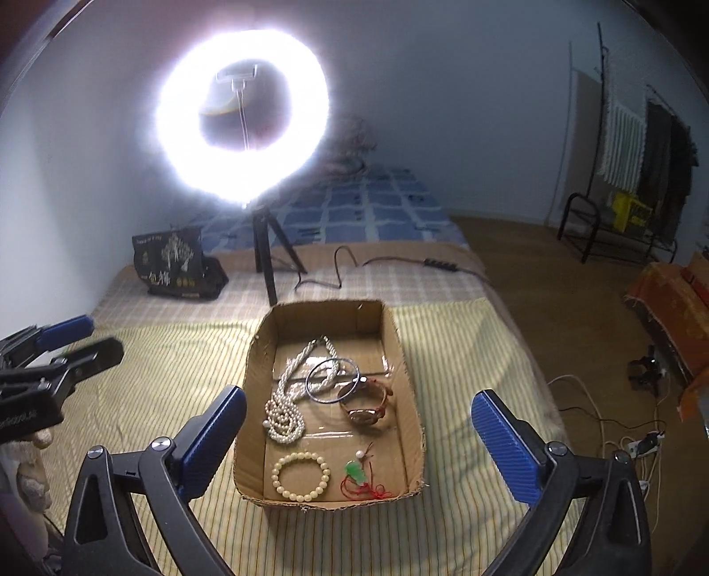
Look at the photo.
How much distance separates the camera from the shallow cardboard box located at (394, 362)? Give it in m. 0.335
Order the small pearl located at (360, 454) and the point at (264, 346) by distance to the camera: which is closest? small pearl located at (360, 454)
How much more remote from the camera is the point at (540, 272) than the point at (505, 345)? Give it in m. 0.810
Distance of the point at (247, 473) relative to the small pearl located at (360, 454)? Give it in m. 0.122
